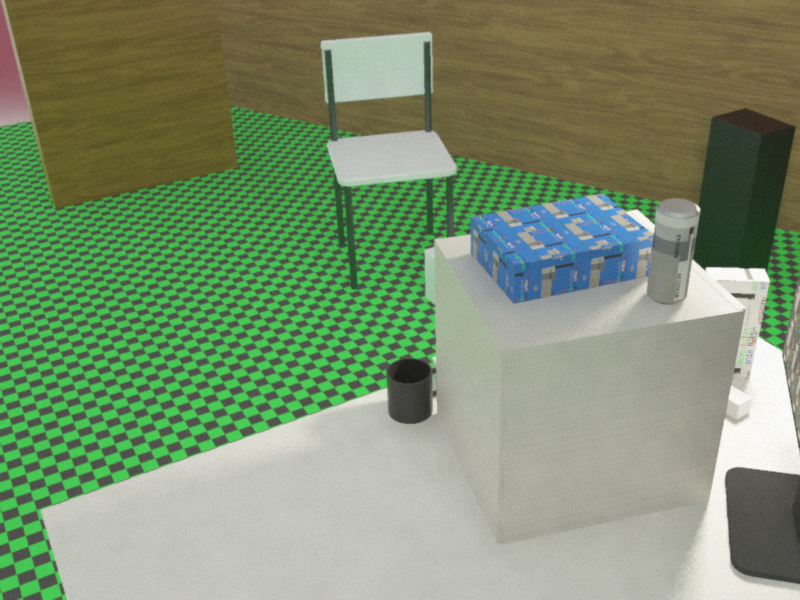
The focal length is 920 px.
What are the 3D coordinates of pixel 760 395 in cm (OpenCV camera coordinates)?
(62.5, 16.6, 159.1)

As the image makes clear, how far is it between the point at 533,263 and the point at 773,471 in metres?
0.54

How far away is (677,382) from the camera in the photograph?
1239mm

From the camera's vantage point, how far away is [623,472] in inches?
51.22

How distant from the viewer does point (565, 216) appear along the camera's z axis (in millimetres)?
1323

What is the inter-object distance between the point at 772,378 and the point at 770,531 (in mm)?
401

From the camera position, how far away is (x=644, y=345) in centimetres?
119.2

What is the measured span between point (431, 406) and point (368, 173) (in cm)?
188.7

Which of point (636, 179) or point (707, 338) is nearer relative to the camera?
point (707, 338)

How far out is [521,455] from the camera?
1236 mm

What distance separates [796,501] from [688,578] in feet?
0.69

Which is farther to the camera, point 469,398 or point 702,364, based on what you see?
point 469,398

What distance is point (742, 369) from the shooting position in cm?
162.4

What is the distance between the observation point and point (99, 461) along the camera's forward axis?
106.97 inches

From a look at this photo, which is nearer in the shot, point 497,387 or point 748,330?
point 497,387

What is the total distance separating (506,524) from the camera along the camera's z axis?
4.252ft

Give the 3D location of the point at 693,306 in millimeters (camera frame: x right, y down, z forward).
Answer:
(389, 9, 1216)
